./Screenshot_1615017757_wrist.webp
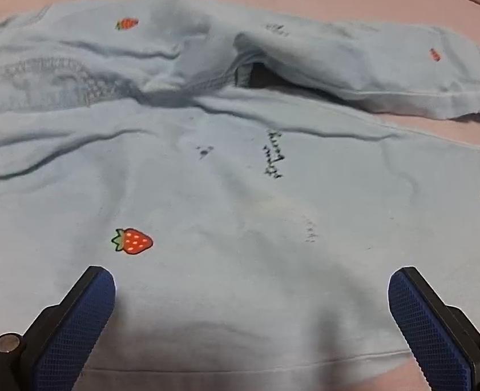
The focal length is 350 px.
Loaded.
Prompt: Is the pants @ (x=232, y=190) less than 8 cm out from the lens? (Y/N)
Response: N

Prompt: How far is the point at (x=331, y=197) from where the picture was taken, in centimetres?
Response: Somewhere near 20.2 cm.

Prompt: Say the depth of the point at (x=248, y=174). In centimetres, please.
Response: Somewhere near 19.8 cm.

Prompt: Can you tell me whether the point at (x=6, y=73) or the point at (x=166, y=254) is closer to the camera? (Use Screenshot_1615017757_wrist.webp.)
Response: The nearer one is the point at (x=166, y=254).

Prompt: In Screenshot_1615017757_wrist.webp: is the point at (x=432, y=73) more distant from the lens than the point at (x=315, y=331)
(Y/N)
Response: Y

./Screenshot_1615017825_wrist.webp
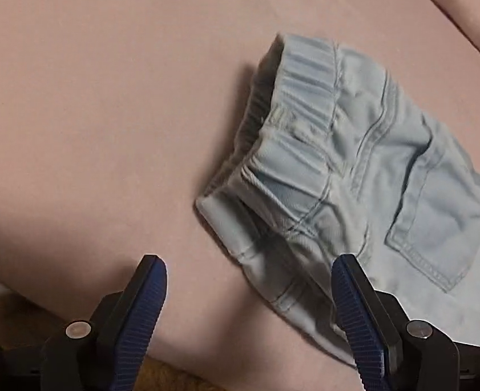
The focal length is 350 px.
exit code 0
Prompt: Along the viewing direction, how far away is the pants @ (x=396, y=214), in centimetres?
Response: It's roughly 16.6 cm from the lens.

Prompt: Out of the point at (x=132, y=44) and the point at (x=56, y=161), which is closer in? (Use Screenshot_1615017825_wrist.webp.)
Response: Closer: the point at (x=56, y=161)

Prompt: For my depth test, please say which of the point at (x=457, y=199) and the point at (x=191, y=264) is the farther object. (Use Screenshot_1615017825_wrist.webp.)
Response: The point at (x=457, y=199) is further.

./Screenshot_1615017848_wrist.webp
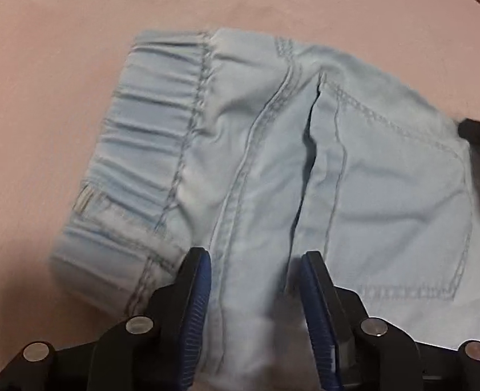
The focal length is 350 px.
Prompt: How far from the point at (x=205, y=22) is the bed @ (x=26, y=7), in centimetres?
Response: ~12.1 cm

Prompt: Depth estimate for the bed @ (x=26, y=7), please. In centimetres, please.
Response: The camera is 17.0 cm from the bed @ (x=26, y=7).

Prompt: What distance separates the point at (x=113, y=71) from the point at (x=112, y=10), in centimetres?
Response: Somewhere around 5.7 cm.

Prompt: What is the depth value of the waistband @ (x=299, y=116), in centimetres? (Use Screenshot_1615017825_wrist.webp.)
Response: Roughly 14.5 cm.

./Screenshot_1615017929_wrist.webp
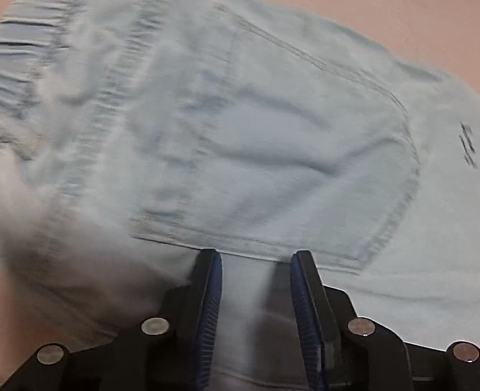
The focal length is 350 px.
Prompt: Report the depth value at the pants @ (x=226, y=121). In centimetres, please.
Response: Its depth is about 13.8 cm.

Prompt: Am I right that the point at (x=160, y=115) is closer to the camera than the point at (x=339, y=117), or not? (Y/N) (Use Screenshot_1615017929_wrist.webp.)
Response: Y

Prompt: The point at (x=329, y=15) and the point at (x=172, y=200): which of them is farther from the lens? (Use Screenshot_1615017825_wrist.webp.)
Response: The point at (x=329, y=15) is deeper.

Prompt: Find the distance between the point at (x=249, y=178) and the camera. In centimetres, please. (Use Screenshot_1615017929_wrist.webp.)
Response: The camera is 13.4 cm from the point at (x=249, y=178).

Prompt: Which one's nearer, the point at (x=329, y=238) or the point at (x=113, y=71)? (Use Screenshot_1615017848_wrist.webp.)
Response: It's the point at (x=329, y=238).

